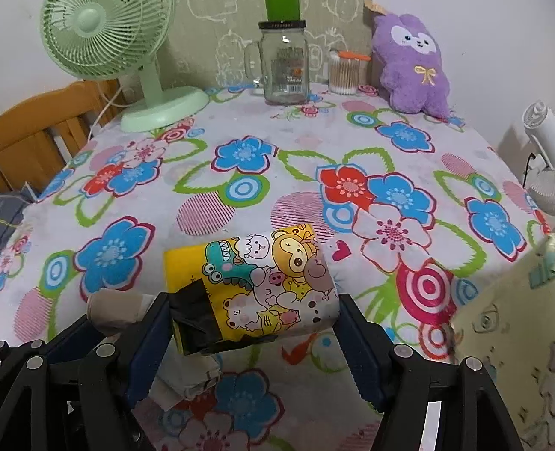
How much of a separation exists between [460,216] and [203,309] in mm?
239

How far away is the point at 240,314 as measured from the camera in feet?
0.34

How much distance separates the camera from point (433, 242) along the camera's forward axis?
0.19 m

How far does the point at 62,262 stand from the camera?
19.1 cm

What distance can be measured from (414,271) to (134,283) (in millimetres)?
211

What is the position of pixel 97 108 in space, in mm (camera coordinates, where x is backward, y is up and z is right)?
(-464, 276, -410)

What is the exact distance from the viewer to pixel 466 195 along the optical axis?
0.757ft

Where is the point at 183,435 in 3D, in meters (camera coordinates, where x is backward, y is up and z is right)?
(-0.105, -0.118, -0.050)

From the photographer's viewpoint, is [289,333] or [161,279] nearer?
[289,333]

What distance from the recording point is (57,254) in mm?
198

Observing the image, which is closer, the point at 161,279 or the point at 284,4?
the point at 161,279

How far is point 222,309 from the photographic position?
10.3 centimetres

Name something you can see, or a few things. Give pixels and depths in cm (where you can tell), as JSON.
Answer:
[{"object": "green desk fan", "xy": [116, 31], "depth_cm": 22.1}, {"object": "yellow cartoon-print pack", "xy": [257, 288], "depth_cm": 10.9}, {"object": "cotton-swab cup", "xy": [342, 74], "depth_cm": 40.1}, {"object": "purple plush toy", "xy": [415, 65], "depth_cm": 33.1}, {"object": "wooden chair", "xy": [30, 138]}, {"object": "pale patterned bag", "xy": [522, 322]}]

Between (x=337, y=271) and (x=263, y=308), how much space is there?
8.9 cm

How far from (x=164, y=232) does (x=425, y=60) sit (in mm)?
462

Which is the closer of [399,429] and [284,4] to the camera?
[399,429]

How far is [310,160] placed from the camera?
0.28m

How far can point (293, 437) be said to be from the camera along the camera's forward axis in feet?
0.35
